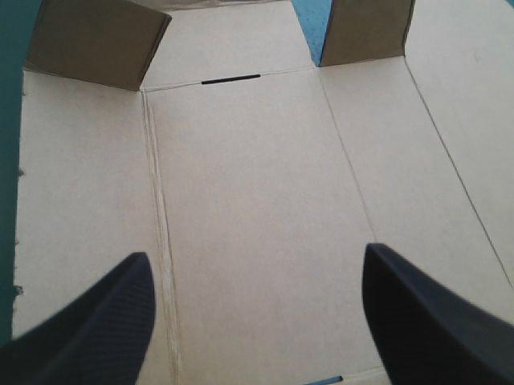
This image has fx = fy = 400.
Is the box at column 257, row 201 less than 39 cm from the gripper's fingertips? -> Yes
